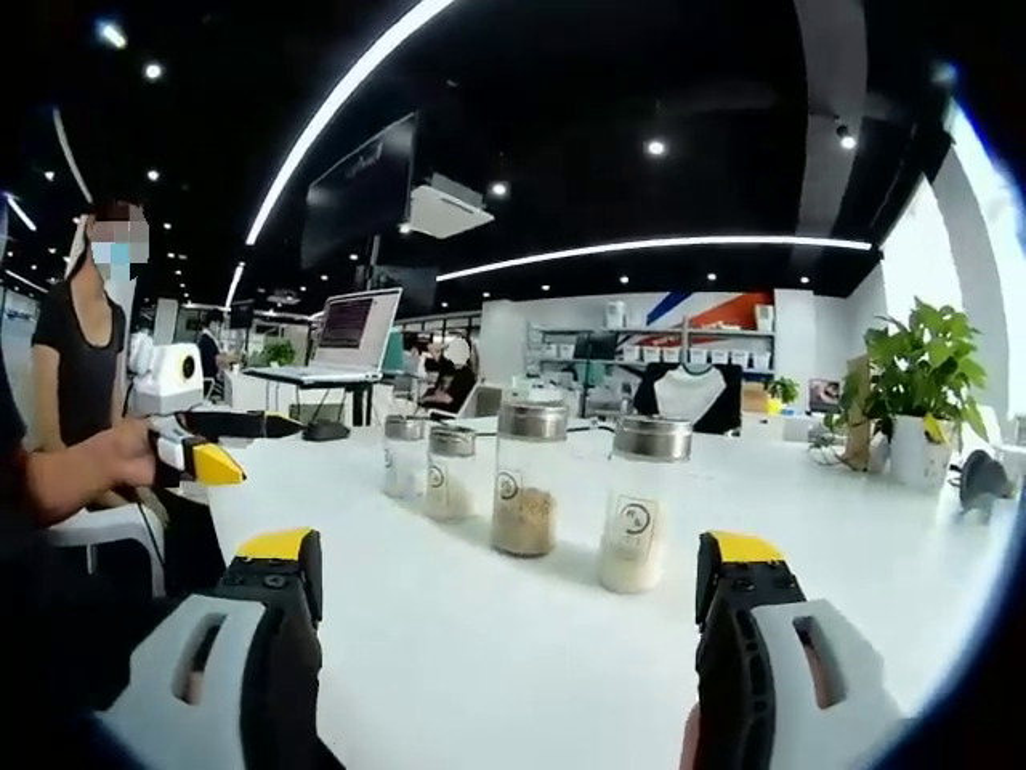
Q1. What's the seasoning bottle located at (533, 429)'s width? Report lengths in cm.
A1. 4.5 cm

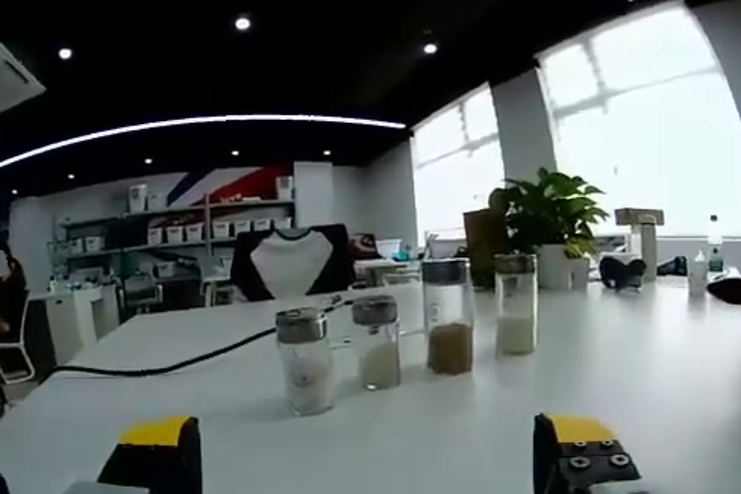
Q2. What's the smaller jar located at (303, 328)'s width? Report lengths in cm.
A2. 4.1 cm

